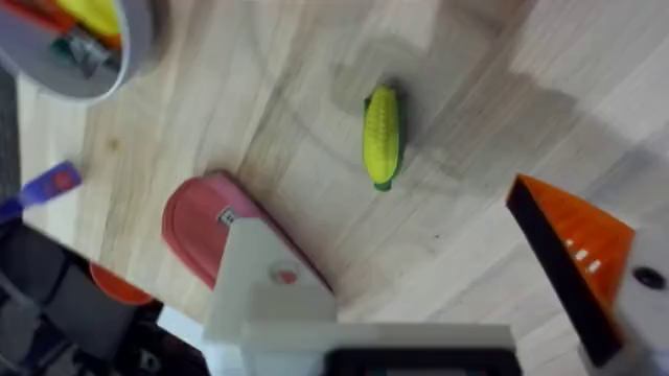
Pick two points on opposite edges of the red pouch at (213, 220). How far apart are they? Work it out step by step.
Physical size ≈ 9.5 cm
Opposite edges: (175, 255), (245, 192)
Apparent size = √((245 − 175)² + (255 − 192)²) = 94 px
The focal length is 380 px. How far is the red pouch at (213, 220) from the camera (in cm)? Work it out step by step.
Distance = focal length × physical size / apparent size = 380 × 9.5 / 94 = 38.4 cm
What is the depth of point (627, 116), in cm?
28.9
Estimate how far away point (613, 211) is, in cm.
32.3
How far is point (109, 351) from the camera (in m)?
1.080
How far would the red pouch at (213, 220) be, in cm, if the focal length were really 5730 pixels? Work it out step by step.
Distance = focal length × physical size / apparent size = 5730 × 9.5 / 94 = 579.1 cm
